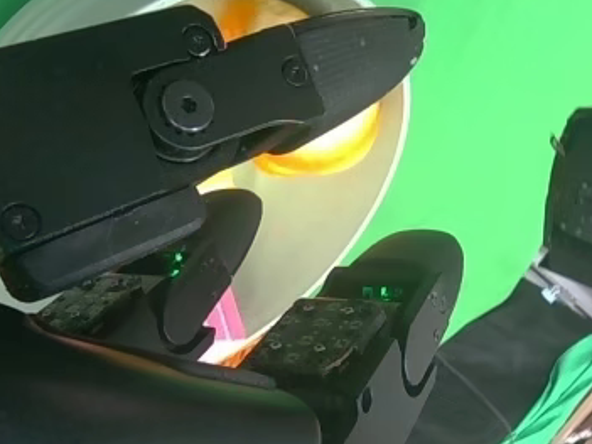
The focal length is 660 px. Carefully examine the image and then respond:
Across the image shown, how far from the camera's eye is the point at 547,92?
1.934 feet

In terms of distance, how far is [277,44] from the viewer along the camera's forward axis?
9.4cm

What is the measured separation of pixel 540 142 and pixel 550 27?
0.15 meters

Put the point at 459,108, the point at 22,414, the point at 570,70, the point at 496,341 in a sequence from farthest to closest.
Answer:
the point at 496,341 > the point at 570,70 > the point at 459,108 > the point at 22,414

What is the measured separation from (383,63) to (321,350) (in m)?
0.05

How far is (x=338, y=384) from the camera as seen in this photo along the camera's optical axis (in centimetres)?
10.1

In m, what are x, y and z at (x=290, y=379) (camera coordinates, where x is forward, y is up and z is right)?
(0.103, -0.025, -0.001)

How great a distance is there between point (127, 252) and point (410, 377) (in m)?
0.06

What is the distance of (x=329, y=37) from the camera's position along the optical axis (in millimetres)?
99

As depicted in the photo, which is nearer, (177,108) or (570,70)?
(177,108)

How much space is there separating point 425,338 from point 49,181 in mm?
77

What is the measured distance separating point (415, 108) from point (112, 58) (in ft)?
1.35

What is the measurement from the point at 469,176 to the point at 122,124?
0.55 m

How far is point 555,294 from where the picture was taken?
4.439 ft

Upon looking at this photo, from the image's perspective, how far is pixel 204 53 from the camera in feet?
0.29

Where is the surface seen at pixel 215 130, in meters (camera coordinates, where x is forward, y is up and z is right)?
(0.086, 0.012, -0.010)

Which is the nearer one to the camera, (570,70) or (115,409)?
(115,409)

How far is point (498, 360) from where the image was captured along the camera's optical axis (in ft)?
3.97

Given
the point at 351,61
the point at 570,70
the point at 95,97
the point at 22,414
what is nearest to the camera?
the point at 22,414

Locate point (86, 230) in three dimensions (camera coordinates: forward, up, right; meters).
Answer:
(0.077, -0.001, -0.024)

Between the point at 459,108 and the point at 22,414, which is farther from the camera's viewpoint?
the point at 459,108

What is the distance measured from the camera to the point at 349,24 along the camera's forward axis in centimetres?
10.2

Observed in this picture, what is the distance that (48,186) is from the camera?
0.242 ft
